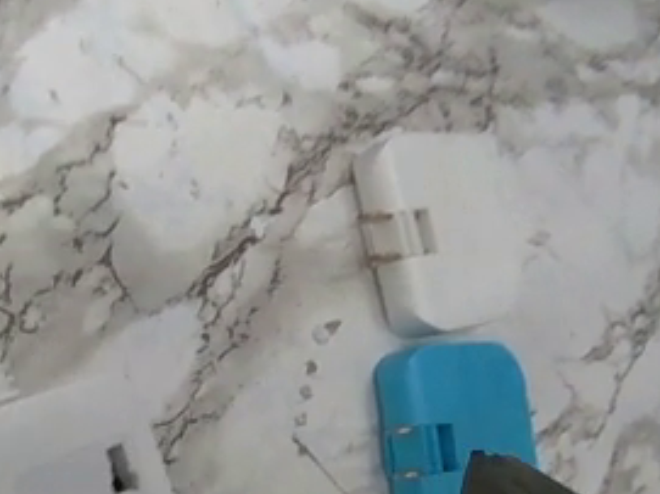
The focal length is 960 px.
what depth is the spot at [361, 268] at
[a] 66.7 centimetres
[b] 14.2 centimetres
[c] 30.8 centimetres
[c]

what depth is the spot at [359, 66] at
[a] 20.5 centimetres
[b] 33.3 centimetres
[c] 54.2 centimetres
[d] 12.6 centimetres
[b]

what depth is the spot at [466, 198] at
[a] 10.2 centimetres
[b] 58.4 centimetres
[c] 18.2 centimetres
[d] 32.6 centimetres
[d]

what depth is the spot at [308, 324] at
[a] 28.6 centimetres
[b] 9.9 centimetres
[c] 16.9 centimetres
[a]

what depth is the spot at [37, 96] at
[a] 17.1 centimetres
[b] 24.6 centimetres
[b]

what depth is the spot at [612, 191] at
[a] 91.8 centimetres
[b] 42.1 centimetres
[b]

